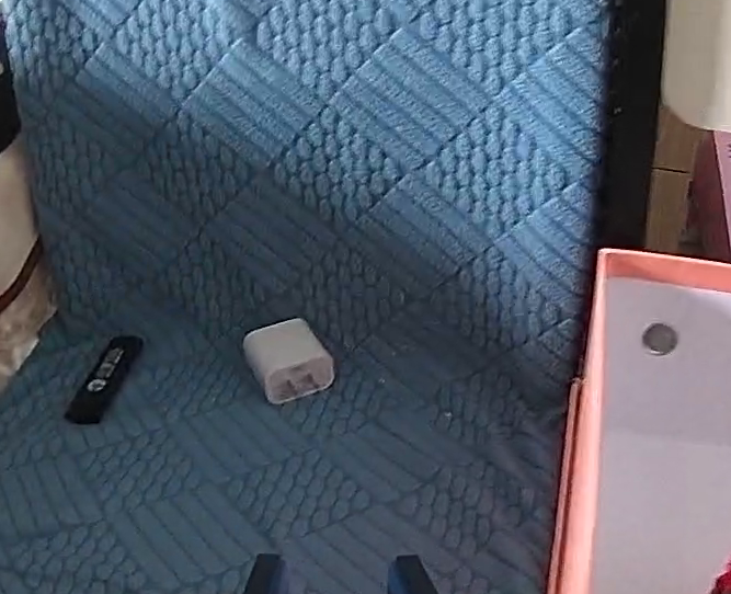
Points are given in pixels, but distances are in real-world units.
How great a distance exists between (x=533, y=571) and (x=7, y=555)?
27.2 centimetres

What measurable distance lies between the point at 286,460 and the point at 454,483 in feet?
0.312

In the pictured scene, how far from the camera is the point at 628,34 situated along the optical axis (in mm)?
362

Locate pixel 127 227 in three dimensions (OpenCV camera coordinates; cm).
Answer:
(-15.3, -4.7, 51.1)

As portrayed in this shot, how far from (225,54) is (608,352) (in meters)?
0.266

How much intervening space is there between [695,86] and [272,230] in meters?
0.259

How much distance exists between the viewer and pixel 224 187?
48.4 centimetres

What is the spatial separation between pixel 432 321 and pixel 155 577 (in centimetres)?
22.0

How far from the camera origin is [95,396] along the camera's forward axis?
49.1 cm

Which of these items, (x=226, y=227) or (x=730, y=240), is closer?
(x=226, y=227)

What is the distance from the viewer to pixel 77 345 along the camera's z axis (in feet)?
1.773

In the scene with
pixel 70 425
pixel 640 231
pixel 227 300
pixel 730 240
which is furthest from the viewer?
pixel 730 240

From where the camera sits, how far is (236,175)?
0.477 meters

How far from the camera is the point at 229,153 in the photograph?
47.0 cm

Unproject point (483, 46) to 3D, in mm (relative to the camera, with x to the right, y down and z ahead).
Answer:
(60, -127, 396)

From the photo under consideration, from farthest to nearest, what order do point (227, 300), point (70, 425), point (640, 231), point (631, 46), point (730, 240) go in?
point (730, 240) > point (227, 300) > point (70, 425) > point (640, 231) > point (631, 46)

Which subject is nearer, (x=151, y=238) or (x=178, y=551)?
(x=178, y=551)

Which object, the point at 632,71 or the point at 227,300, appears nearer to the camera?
the point at 632,71

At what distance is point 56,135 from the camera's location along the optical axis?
48.3cm

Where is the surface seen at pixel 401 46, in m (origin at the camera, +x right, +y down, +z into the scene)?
(0.019, -0.131, 0.411)

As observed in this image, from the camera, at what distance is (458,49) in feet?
1.317

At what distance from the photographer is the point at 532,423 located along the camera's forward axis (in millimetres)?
461

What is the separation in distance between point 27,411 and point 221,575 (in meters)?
0.192
